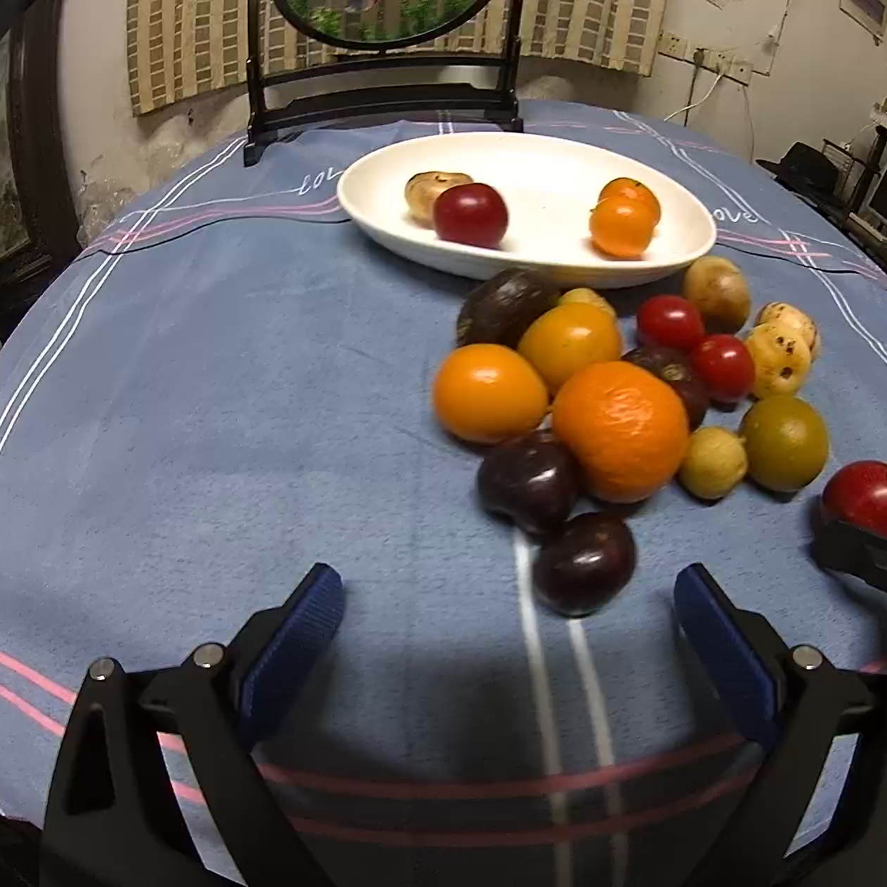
For the dark plum near x=583, y=572, the width is 32 millimetres.
The round framed screen near x=380, y=105 appears at a camera distance of 420 millimetres.
Ranking the white oval dish near x=541, y=260 and the dark plum near x=583, y=572 by depth, the farther comes out as the white oval dish.
